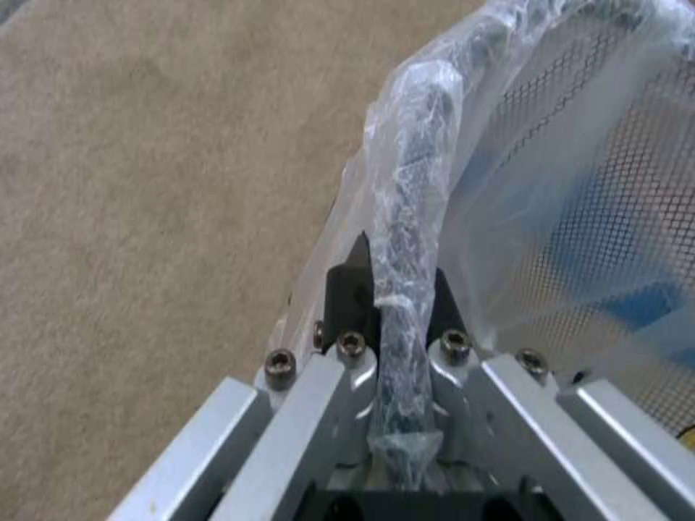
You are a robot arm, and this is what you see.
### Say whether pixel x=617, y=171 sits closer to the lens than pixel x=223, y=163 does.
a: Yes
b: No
a

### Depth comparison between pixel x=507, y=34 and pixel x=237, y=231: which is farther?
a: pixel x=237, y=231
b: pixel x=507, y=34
a

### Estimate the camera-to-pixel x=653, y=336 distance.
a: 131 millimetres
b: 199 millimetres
b

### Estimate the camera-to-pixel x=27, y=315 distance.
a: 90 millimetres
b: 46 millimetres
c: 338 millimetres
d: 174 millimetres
c

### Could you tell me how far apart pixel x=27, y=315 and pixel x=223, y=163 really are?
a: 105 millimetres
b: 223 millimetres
b

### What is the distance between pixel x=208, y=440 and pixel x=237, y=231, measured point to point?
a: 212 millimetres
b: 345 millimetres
b

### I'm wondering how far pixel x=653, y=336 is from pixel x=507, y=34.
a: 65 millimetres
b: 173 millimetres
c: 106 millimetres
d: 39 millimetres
b

